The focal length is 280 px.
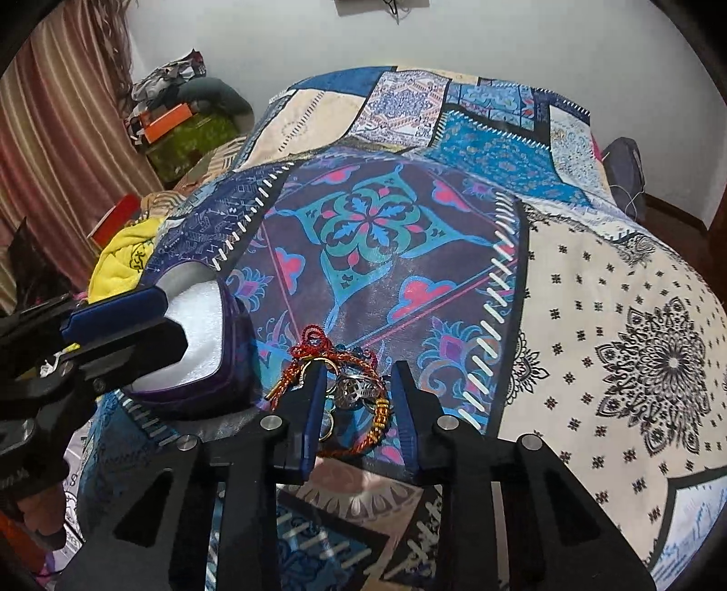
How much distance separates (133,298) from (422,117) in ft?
1.753

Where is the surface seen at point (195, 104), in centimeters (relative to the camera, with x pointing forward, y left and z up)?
(106.8, 87.4, 107.5)

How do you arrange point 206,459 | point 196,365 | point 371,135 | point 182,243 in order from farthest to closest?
point 371,135
point 182,243
point 196,365
point 206,459

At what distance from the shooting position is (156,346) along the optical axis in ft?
0.271

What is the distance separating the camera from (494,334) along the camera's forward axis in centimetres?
14.1

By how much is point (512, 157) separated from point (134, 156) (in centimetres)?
195.0

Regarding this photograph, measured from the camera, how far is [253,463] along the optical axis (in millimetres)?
60

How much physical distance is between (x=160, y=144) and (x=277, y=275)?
5.417 ft

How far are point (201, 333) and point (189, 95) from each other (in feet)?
5.379

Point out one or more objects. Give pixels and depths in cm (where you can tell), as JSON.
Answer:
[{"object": "box", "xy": [227, 345], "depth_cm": 13.0}, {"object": "curtain", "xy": [59, 150]}]

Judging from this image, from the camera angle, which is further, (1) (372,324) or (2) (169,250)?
(2) (169,250)

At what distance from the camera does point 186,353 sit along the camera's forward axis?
13.2 cm

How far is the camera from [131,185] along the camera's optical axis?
4.102 feet

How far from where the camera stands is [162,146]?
1.139 metres

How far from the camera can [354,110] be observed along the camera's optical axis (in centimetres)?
49.5

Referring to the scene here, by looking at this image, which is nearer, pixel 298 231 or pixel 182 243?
pixel 298 231

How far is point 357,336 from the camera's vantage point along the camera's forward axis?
6.22 inches

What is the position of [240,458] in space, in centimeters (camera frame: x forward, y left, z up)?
(6.2, 3.1, -4.2)
